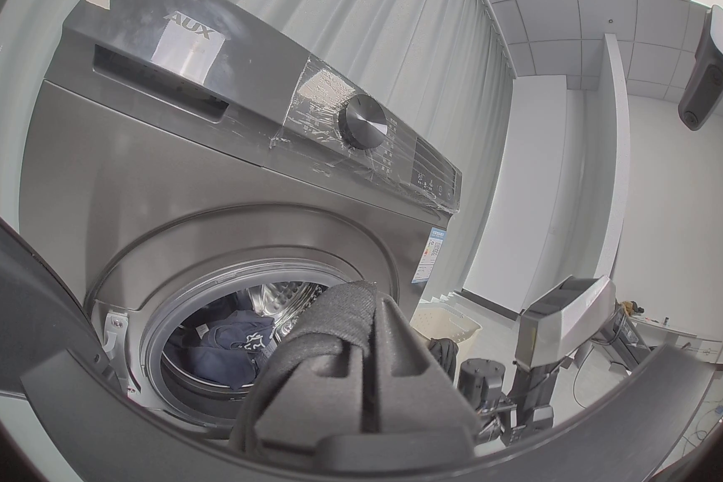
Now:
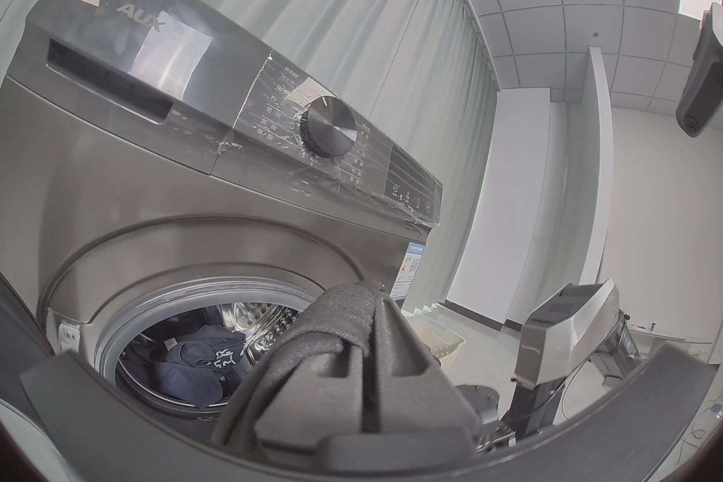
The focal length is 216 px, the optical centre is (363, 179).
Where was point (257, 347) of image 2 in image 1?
[284, 331]
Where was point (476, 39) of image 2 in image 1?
[490, 27]
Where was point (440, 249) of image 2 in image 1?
[458, 236]
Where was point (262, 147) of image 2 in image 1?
[308, 141]
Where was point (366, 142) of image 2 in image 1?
[394, 135]
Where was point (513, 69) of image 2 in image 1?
[529, 56]
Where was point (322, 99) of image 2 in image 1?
[357, 98]
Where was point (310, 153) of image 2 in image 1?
[348, 146]
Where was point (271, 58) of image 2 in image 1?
[310, 61]
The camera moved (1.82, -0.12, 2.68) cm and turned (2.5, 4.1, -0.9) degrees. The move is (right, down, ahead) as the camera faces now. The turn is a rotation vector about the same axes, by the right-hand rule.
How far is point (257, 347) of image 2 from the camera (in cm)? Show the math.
Same point in image 1: (284, 331)
Lens distortion: too large to triangulate
Depth ≈ 45.3 cm
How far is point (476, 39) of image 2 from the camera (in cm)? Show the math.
Same point in image 1: (490, 27)
Lens distortion: too large to triangulate
Depth ≈ 197.6 cm
